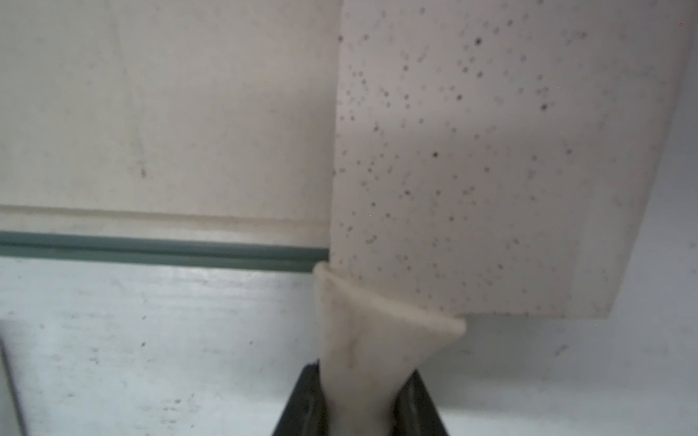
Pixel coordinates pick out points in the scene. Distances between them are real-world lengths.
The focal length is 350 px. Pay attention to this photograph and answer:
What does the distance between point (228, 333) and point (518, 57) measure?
9.7 cm

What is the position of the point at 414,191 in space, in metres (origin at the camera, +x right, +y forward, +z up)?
(0.014, 0.075, 0.006)

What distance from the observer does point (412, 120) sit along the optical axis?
0.234 feet

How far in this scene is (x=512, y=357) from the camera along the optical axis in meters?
0.10

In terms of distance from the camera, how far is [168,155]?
0.08 meters

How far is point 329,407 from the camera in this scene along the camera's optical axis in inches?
3.28

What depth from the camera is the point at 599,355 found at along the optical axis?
10.1 cm

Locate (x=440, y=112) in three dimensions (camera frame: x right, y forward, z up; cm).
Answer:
(1.9, 7.1, 2.0)

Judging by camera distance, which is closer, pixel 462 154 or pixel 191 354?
pixel 462 154

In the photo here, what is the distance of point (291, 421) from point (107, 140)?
72mm

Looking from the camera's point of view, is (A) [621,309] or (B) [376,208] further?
(A) [621,309]

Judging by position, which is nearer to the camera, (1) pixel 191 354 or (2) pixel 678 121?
(2) pixel 678 121

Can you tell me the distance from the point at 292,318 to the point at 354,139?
53 mm

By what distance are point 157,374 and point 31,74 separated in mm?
81

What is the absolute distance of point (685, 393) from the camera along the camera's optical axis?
104 millimetres

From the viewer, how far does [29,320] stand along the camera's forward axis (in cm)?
10.3

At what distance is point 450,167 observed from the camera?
2.92 inches
